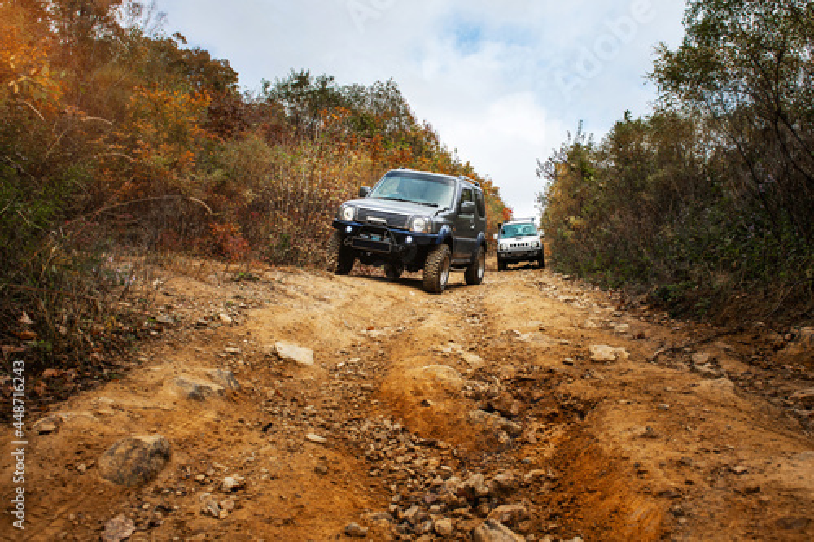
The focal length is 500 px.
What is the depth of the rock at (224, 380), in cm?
345.7
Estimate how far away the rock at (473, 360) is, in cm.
449.2
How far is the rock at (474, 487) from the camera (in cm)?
261.8
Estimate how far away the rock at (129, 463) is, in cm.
236.1
